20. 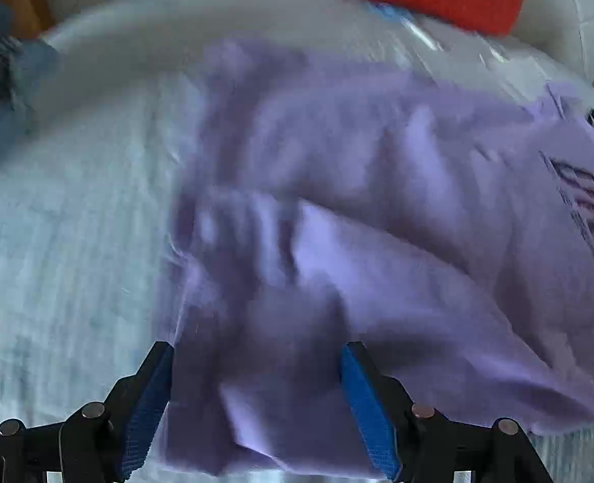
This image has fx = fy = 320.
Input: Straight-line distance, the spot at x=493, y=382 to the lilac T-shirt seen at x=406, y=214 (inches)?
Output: 4.1
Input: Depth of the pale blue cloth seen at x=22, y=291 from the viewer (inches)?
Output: 5.2
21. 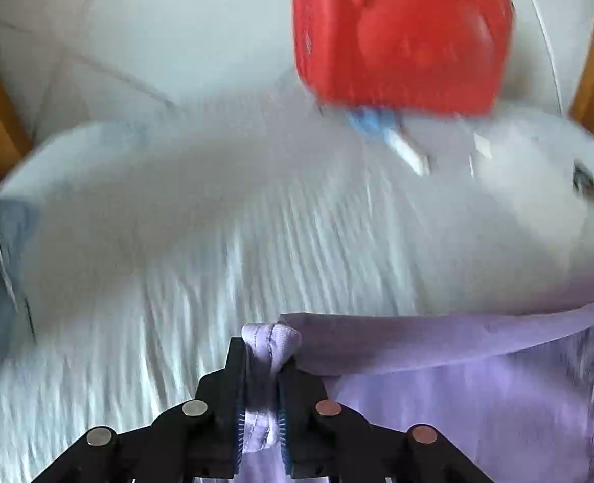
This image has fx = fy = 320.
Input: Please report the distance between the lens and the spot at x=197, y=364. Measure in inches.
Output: 7.6
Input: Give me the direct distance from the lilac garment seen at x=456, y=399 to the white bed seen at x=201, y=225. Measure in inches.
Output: 10.1
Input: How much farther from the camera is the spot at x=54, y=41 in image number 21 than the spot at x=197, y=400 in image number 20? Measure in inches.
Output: 9.9
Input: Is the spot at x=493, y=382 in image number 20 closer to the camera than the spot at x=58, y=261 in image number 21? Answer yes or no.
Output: Yes.
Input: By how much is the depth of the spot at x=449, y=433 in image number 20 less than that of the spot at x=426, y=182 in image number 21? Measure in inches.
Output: 9.9
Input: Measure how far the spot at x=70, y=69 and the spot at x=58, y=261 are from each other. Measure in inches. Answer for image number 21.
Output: 17.9
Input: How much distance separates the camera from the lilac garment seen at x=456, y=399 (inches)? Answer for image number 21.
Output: 7.3
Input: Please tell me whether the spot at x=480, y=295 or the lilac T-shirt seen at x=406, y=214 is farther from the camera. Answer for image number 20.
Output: lilac T-shirt seen at x=406, y=214
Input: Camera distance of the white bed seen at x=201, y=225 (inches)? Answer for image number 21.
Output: 10.8
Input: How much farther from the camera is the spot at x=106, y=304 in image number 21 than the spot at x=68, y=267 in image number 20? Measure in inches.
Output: 3.0
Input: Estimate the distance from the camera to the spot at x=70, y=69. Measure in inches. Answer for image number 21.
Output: 16.9
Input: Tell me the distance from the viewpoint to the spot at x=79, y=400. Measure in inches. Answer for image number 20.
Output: 4.4
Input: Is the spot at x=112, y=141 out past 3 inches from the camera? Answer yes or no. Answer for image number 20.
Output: Yes.
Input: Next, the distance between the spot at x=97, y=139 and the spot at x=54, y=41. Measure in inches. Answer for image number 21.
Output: 10.5
